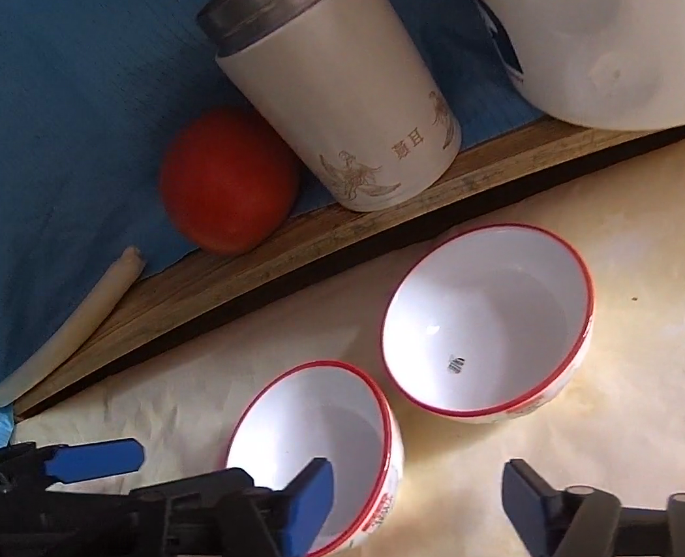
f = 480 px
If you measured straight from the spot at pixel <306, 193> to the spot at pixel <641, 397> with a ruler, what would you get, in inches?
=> Just about 6.8 in.
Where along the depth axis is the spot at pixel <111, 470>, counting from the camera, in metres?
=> It's about 0.230 m away.
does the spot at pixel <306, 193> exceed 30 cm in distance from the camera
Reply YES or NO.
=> NO
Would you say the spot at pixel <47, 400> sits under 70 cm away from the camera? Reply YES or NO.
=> YES
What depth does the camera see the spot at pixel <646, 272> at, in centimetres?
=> Roughly 17.8 cm from the viewpoint.
